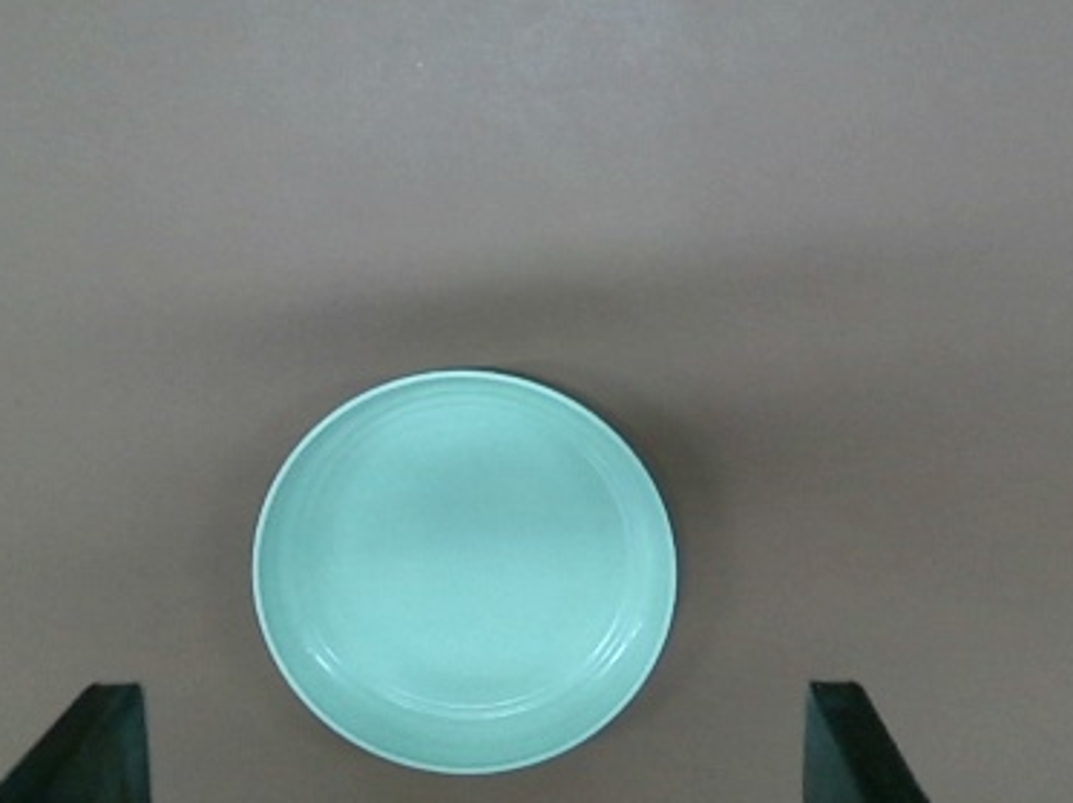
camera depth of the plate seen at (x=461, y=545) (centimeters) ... 54.1
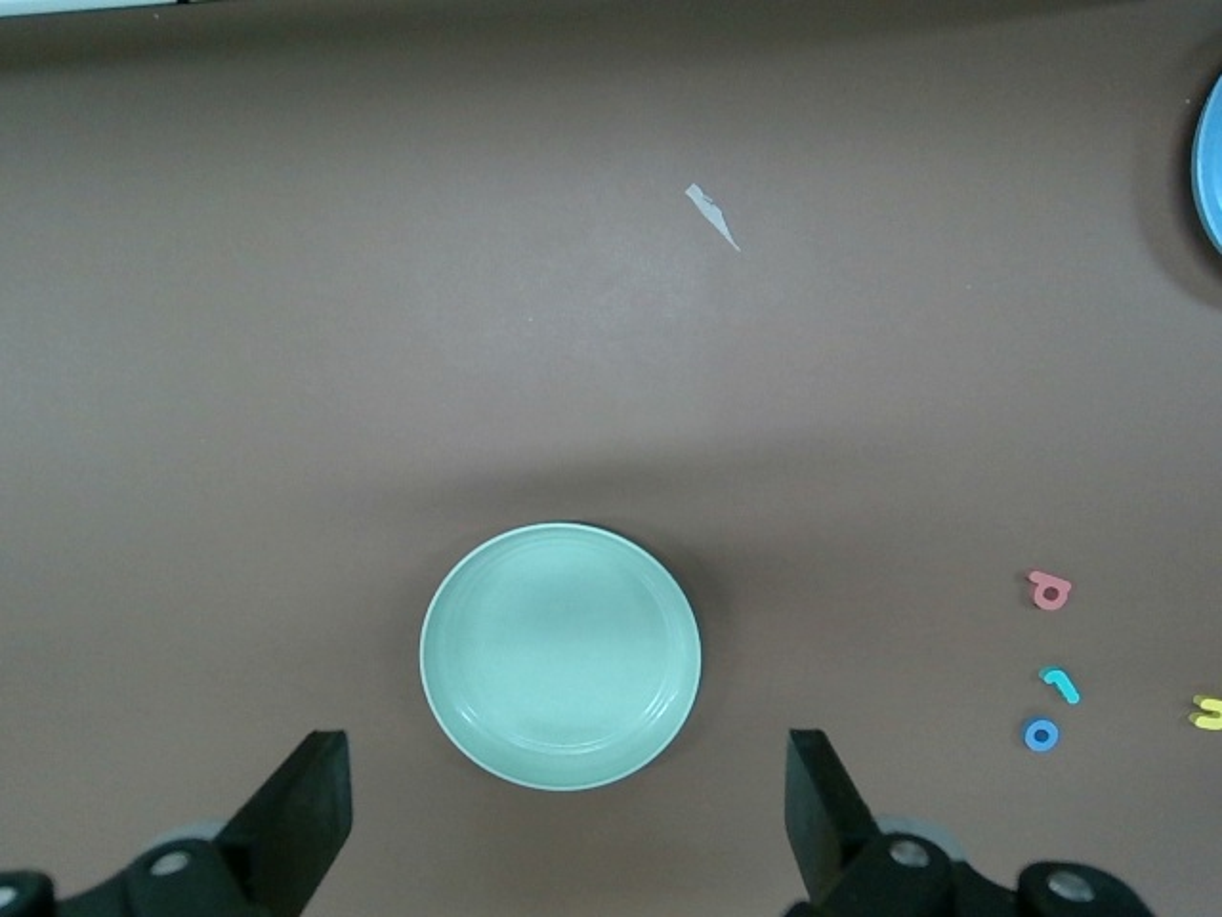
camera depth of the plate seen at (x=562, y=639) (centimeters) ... 54.1
